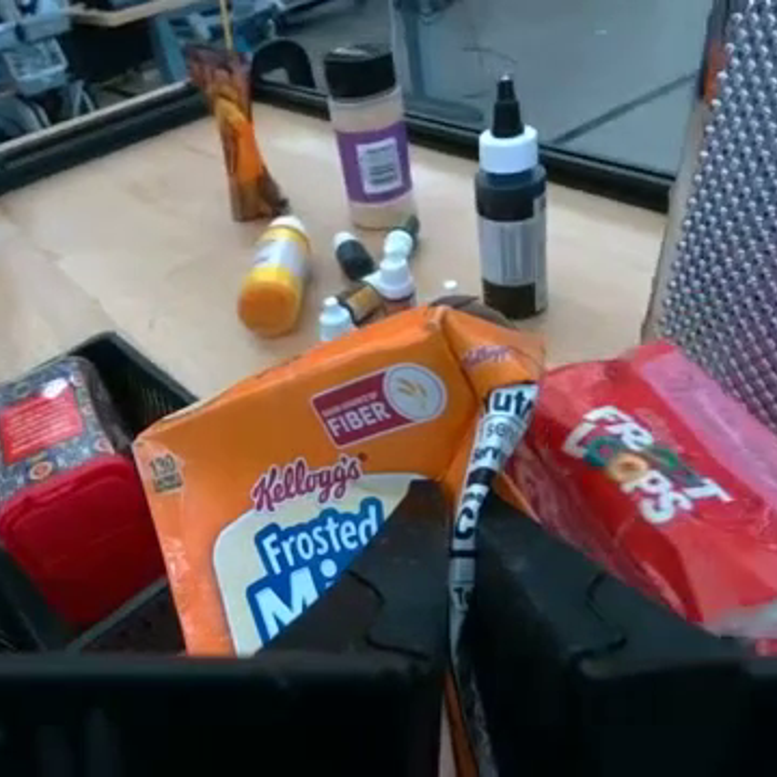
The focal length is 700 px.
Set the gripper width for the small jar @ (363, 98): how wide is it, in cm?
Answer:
4.3
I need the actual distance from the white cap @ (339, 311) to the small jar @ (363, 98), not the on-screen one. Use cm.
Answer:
17.7
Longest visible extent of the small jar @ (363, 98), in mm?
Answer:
113
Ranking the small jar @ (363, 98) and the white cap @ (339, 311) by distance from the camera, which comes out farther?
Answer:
small jar
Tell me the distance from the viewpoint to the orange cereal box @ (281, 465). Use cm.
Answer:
11.5
